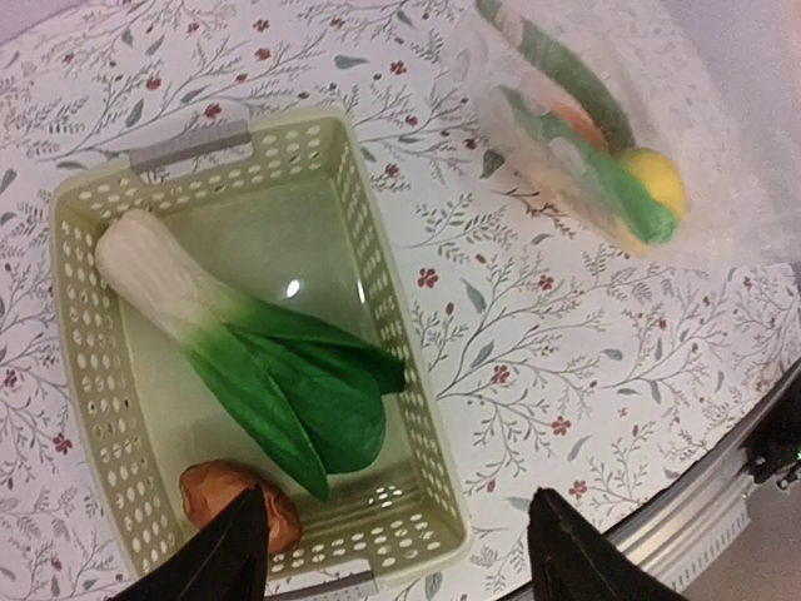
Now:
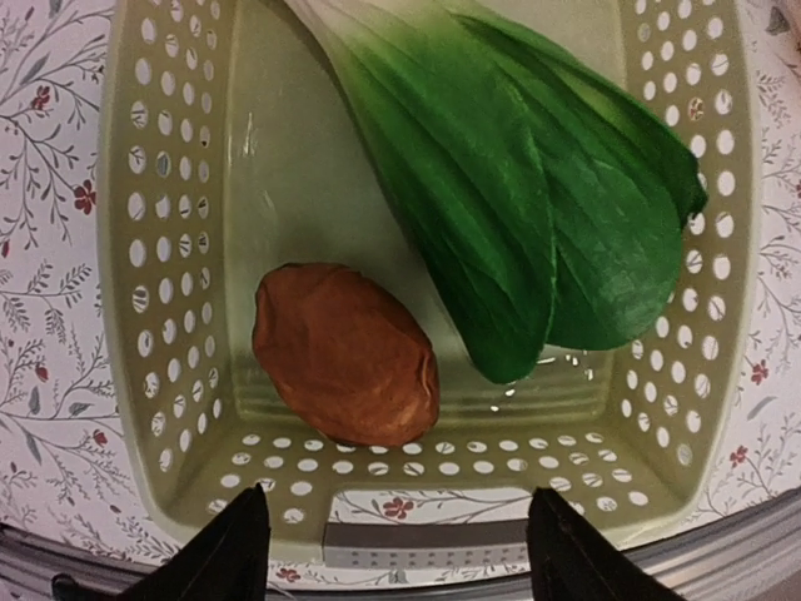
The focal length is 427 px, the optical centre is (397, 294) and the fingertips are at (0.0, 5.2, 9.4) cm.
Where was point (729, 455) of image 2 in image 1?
[566, 491]
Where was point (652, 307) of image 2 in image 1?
[377, 439]
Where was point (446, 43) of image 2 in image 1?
[223, 340]
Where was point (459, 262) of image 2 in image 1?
[270, 446]
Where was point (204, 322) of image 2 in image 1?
[157, 507]
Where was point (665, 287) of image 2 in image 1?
[379, 427]
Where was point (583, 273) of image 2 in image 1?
[329, 434]
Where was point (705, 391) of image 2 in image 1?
[445, 471]
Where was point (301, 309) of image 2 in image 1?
[200, 490]
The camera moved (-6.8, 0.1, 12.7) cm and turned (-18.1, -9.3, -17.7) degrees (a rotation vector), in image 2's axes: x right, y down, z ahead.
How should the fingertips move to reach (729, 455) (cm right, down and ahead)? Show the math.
Match in image 1: (566, 491)
Lens distortion: too large to triangulate
Depth by eye: about 21.5 cm
Right of the camera: about 22.5 cm
Down from the camera: about 10.9 cm
From the fingertips = (right, down, depth) - fingertips = (22.5, 10.9, 21.5) - (0.0, 5.2, 9.4) = (22.5, 5.7, 12.1) cm
Is that point where the fingertips would close? no
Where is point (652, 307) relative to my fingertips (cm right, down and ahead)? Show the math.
Match in image 1: (377, 439)
Lens distortion: too large to triangulate
Depth by eye: about 12.1 cm
Right of the camera: about 8.2 cm
Down from the camera: about 0.4 cm
From the fingertips = (right, down, depth) - fingertips = (8.2, 0.4, 12.1) - (0.0, 5.2, 9.4) = (8.2, -4.8, 2.7) cm
Is that point where the fingertips would close? no
